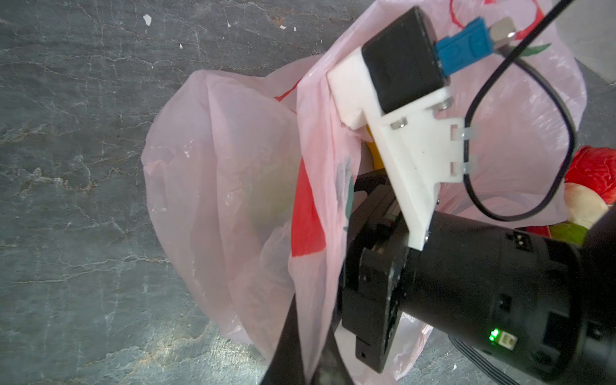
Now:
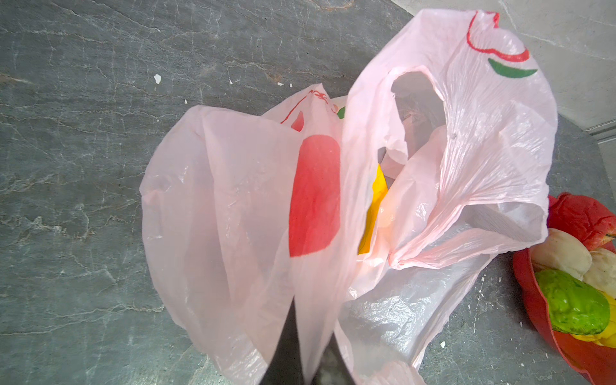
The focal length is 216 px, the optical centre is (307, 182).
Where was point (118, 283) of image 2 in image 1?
[127, 234]
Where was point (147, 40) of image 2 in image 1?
out of view
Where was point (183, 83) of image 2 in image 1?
[176, 25]
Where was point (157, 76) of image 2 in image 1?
[147, 17]
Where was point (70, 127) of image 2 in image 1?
[58, 73]
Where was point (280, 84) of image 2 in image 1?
[283, 27]
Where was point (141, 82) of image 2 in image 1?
[130, 23]
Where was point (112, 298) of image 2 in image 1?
[123, 249]
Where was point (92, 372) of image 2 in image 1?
[111, 317]
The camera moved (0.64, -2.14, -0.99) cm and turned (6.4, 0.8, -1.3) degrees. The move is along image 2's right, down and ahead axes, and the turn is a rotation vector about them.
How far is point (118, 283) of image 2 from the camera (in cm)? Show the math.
In image 1: (127, 234)
Lens distortion: small, but non-square pixels can throw off triangulation
Estimated depth ≈ 17.2 cm
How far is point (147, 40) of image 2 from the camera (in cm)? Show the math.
In image 1: out of view, so can't triangulate
Estimated depth ≈ 22.8 cm
